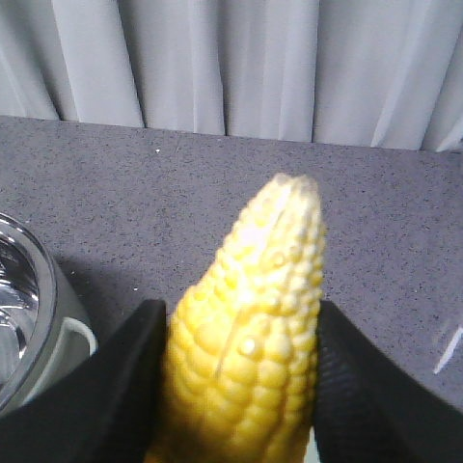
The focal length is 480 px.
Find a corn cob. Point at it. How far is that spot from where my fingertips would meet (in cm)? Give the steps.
Where the fingertips would meet: pixel (239, 333), depth ~ 12.0 cm
Corn cob: pixel (240, 361), depth ~ 9.7 cm
Ahead = object depth - fingertip depth = 9.7 - 12.0 = -2.3 cm
Right of the fingertips ~ 0.0 cm
Down from the fingertips ~ 0.0 cm
Straight-line distance = sqrt(ahead**2 + right**2 + down**2) = sqrt((-2.3)**2 + 0.0**2 + 0.0**2) = 2.3 cm
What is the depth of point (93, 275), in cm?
55.3
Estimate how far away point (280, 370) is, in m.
0.098
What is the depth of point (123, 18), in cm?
61.4
